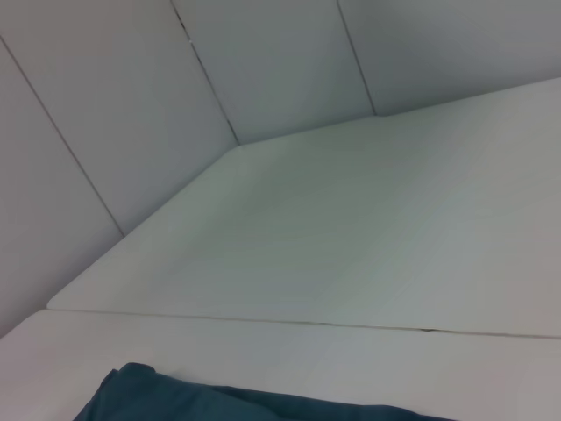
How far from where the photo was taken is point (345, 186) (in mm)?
821

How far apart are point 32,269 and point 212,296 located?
0.438 metres

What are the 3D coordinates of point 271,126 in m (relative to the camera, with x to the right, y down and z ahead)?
(-0.033, -0.200, 1.227)

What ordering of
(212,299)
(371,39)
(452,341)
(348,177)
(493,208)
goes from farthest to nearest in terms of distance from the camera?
1. (371,39)
2. (348,177)
3. (212,299)
4. (493,208)
5. (452,341)

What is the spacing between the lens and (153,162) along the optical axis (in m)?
1.140

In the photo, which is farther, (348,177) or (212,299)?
(348,177)

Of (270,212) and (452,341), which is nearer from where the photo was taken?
(452,341)

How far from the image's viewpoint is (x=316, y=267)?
640 millimetres

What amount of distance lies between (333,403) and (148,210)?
2.570 ft

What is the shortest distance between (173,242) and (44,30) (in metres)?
0.455

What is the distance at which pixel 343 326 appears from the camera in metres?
0.523

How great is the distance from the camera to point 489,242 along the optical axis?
543 millimetres

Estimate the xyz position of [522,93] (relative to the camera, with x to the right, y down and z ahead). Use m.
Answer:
(0.376, -0.190, 0.851)

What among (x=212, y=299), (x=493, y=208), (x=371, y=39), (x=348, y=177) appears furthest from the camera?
(x=371, y=39)

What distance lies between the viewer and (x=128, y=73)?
1098 millimetres

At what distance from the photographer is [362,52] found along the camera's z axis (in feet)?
3.294

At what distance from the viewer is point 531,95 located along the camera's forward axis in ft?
2.719

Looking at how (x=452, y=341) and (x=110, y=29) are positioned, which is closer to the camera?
(x=452, y=341)

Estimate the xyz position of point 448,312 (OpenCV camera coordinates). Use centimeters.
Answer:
(14.5, 8.9, 47.8)

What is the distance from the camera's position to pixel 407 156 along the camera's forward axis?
822mm

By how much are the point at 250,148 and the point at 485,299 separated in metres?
0.846

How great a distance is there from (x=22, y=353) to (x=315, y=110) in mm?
711

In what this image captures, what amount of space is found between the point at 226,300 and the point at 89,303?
296mm
